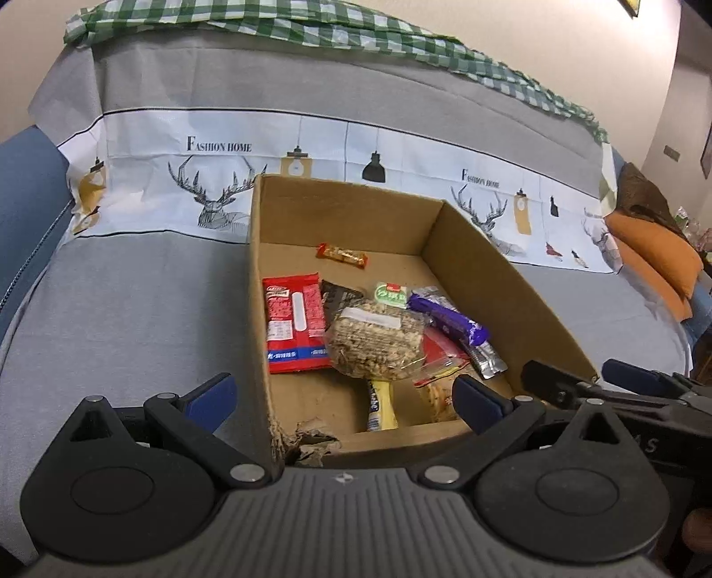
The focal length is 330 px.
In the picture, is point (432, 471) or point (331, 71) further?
point (331, 71)

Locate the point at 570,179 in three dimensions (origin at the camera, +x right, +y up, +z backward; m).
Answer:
(0.777, 0.411, -0.899)

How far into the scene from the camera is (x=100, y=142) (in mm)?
404

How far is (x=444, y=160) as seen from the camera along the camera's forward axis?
71.8 centimetres

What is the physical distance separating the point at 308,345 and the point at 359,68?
0.586 m

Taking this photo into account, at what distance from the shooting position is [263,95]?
53.4cm

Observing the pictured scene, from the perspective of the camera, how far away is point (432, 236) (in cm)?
50.6

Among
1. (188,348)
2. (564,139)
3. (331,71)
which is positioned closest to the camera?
(188,348)

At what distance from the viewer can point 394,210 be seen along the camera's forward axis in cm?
46.5

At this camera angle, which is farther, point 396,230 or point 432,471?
point 396,230

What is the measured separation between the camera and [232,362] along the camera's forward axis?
32.4 cm

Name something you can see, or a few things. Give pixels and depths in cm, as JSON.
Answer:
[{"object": "small orange bar", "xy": [343, 256], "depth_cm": 45.6}, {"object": "red packet", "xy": [294, 327], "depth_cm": 31.5}, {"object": "open cardboard box", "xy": [503, 271], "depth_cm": 36.8}, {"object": "grey cloth", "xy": [134, 303], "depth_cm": 33.8}, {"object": "green packet", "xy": [392, 295], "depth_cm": 38.3}, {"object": "purple bar", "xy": [450, 320], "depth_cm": 36.4}]

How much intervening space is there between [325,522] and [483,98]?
2.989 ft

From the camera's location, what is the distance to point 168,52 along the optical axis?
1.369ft

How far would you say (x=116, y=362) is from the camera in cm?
27.5

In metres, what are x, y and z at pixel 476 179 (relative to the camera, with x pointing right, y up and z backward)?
(0.333, 0.301, -0.759)

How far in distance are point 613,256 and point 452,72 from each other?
2.818 feet

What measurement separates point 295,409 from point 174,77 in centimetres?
60.1
